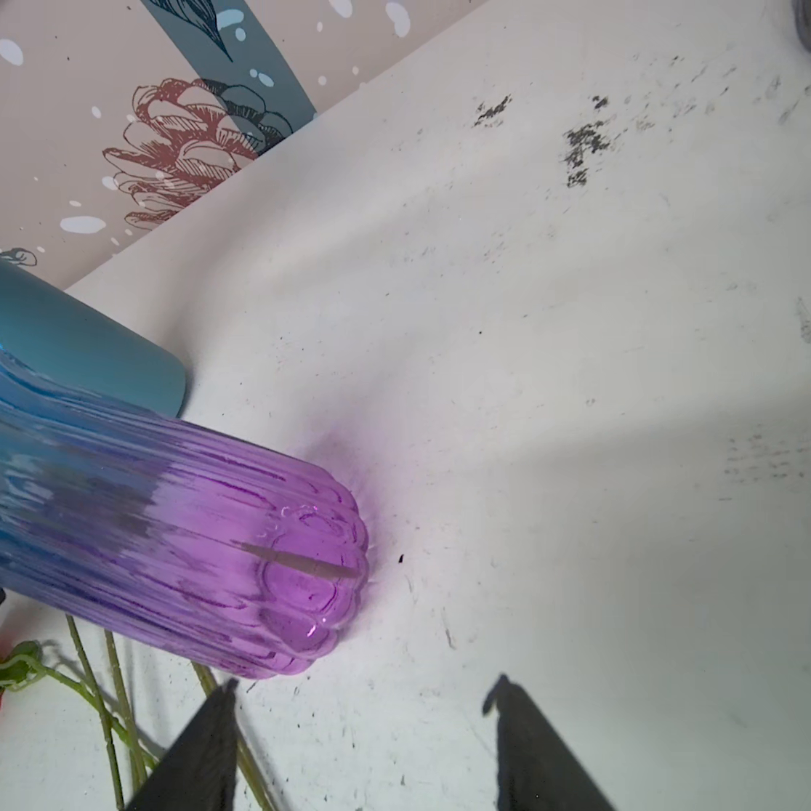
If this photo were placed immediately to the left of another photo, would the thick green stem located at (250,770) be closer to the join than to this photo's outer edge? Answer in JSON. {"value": "no"}
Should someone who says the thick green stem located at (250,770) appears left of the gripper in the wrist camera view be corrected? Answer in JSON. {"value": "no"}
